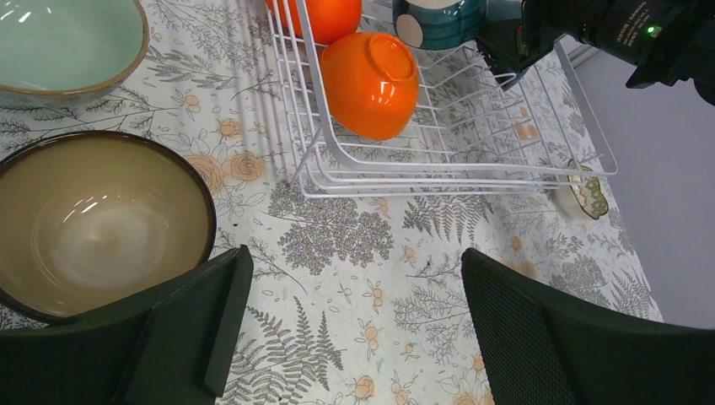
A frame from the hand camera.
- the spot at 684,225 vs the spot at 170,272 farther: the spot at 684,225
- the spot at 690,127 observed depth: 0.64 metres
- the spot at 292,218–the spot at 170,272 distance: 0.12 metres
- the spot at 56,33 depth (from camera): 0.26 metres
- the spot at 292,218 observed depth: 0.32 metres
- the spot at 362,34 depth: 0.35 metres
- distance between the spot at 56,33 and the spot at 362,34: 0.25 metres
